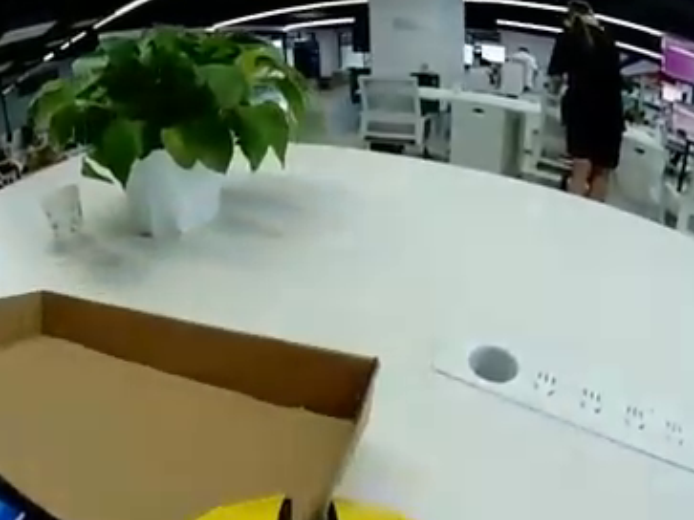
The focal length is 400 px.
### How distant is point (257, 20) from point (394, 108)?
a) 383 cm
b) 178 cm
a)

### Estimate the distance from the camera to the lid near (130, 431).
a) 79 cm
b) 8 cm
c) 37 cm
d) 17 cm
d)

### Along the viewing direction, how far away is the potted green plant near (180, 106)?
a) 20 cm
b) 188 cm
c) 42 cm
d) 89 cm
c)

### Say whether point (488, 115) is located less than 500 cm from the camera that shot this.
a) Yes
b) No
a)

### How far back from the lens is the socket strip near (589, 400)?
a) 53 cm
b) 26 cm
b)

